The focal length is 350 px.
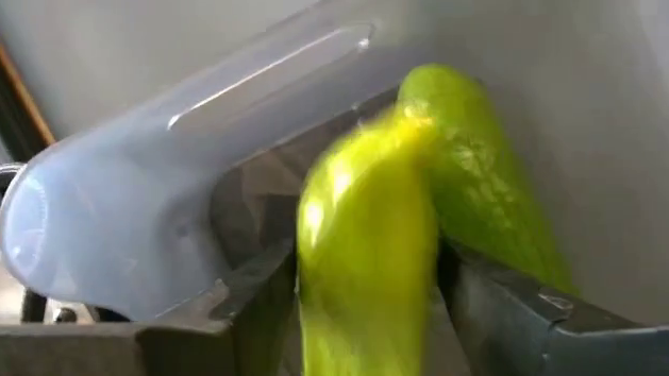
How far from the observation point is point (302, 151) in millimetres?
152

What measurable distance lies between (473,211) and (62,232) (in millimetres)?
122

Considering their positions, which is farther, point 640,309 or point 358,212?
point 640,309

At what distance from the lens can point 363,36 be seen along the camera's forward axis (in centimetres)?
14.4

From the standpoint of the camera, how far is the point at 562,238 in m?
0.145

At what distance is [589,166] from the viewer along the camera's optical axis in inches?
5.63

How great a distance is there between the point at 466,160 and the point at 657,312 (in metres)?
0.124

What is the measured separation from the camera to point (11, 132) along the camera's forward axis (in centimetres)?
16.0

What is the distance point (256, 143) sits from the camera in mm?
151

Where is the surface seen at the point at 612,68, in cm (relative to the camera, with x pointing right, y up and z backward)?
(11.4, 4.9, -13.9)

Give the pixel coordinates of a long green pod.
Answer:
[365,262]

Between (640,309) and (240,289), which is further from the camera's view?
(640,309)

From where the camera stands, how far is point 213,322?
5.8 cm

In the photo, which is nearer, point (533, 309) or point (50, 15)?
point (533, 309)

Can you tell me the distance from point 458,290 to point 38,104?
0.200 meters

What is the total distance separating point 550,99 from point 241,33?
0.134m

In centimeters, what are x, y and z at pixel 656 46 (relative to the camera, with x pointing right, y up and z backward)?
(13.0, 5.7, -13.7)

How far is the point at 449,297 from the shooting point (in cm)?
9.5
